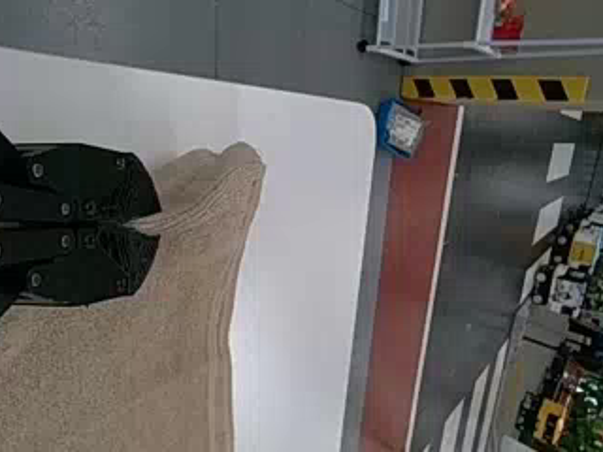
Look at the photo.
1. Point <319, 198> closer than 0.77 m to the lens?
Yes.
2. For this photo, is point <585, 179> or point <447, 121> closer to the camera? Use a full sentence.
In the depth comparison of point <585, 179> and point <447, 121>, the closer one is point <447, 121>.
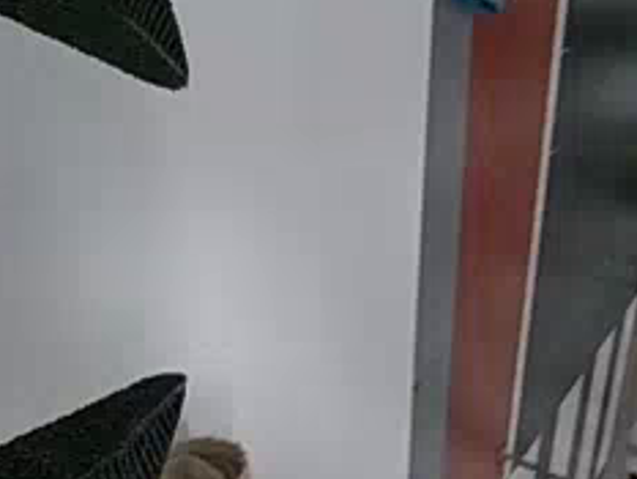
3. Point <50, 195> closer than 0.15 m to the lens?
No.
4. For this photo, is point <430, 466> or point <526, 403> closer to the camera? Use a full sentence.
In the depth comparison of point <430, 466> and point <526, 403>, the closer one is point <430, 466>.
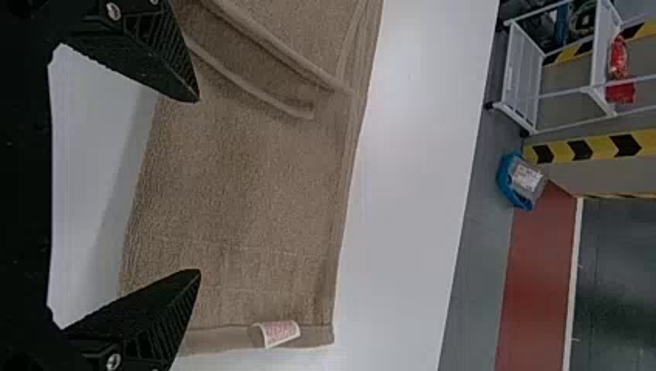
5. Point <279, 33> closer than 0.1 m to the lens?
No.
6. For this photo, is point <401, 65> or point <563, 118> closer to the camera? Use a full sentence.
In the depth comparison of point <401, 65> and point <563, 118>, the closer one is point <401, 65>.
